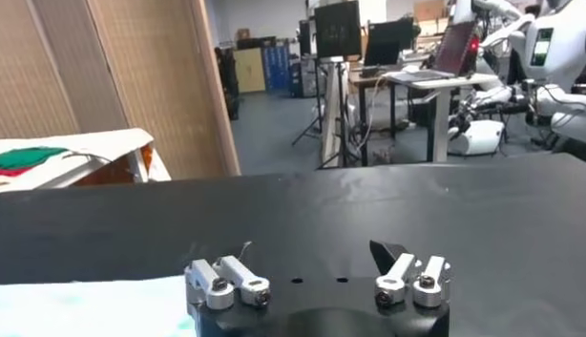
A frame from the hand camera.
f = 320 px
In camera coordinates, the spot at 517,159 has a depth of 54.8 centimetres.
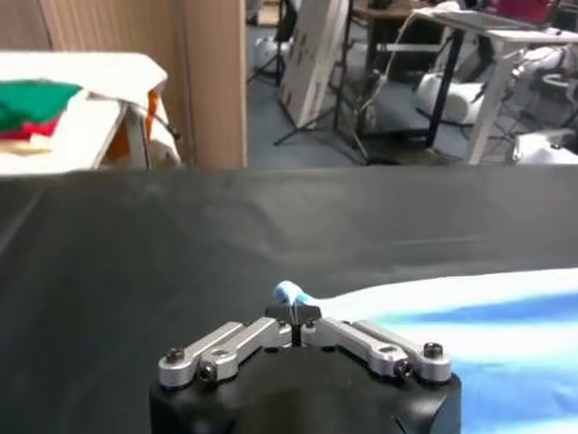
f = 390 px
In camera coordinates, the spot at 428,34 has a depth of 352.2 centimetres.
